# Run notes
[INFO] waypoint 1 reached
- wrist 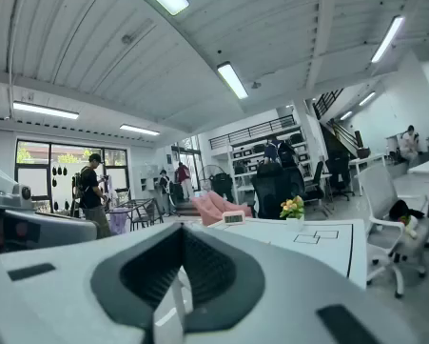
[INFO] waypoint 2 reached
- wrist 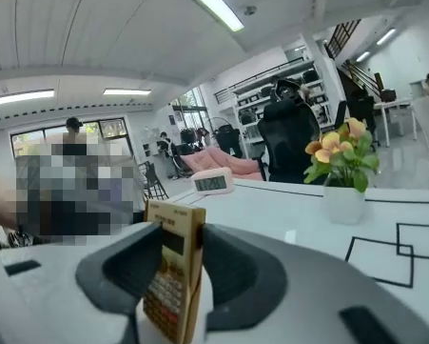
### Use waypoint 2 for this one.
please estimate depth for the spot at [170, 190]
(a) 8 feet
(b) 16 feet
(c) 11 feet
c

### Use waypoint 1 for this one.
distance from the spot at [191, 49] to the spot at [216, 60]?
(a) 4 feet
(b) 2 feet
b

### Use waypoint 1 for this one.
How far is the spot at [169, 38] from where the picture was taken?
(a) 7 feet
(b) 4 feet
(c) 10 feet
b

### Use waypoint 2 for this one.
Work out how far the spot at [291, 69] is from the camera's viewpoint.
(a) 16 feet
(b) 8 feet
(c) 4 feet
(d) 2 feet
b

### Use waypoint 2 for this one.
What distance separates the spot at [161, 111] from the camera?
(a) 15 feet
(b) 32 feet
a

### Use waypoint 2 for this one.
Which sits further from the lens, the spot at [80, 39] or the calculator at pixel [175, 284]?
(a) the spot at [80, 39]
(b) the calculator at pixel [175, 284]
a

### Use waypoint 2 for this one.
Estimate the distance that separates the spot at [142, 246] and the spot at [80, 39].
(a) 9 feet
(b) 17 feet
a

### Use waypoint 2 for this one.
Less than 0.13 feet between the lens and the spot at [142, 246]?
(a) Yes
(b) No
b

